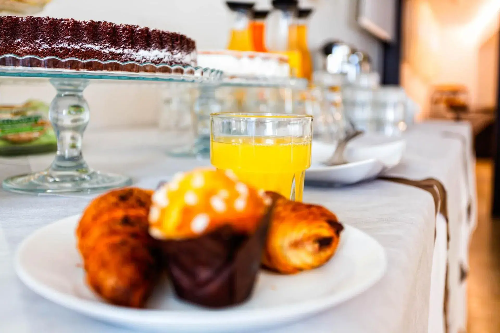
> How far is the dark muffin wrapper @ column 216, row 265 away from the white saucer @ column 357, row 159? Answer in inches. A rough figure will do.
about 17 inches
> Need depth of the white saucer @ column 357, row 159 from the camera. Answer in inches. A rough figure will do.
about 34 inches
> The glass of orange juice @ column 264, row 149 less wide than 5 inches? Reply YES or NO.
YES
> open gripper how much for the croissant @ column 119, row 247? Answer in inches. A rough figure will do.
about 2 inches
